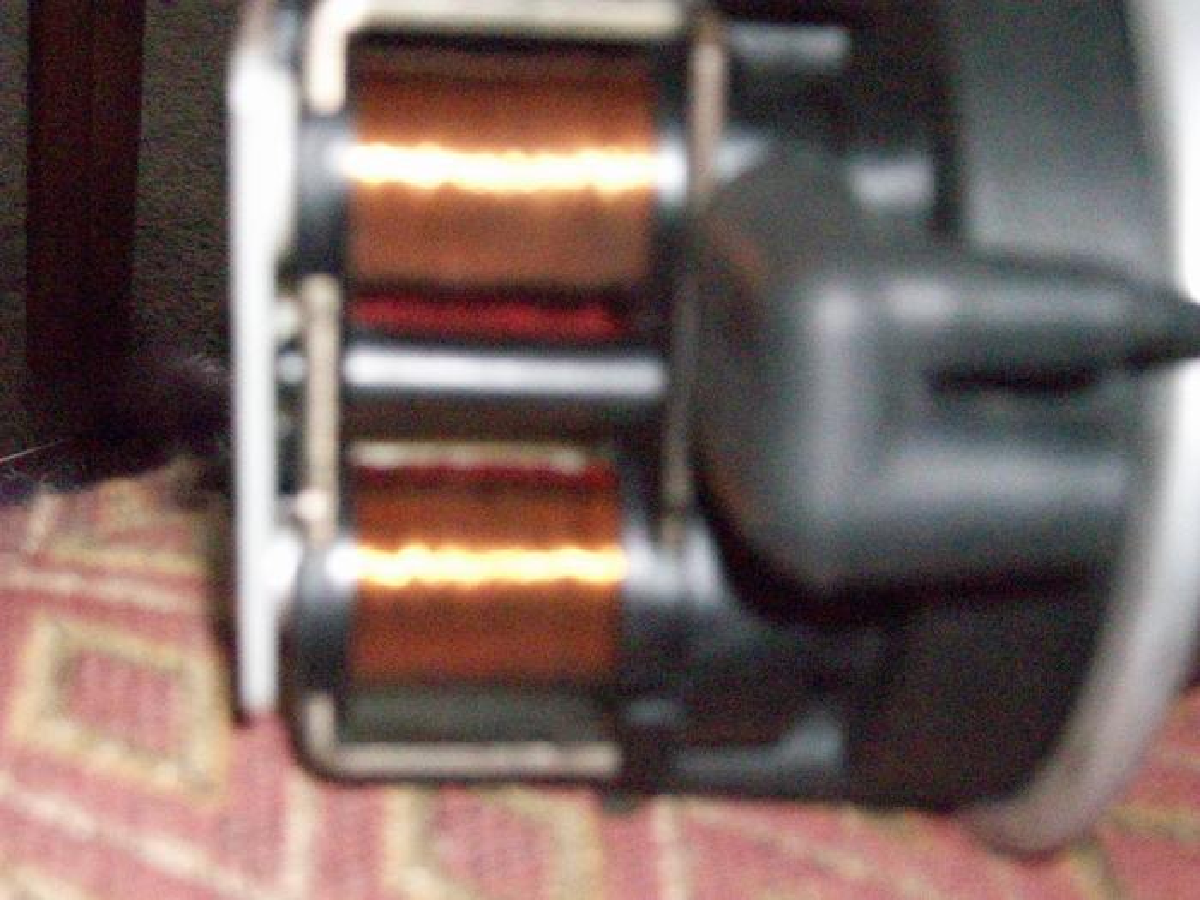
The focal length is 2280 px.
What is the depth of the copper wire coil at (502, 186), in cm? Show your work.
Edges: (352, 173), (650, 173)
Actual size ≈ 2.8 cm
Size in the image = 650 - 352 = 298 px
Distance from the camera = focal length × actual size / size in the image = 2280 × 2.8 / 298 = 21.4 cm
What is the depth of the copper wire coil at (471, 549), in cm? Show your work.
Edges: (354, 561), (627, 561)
Actual size ≈ 2.8 cm
Size in the image = 627 - 354 = 273 px
Distance from the camera = focal length × actual size / size in the image = 2280 × 2.8 / 273 = 23.4 cm
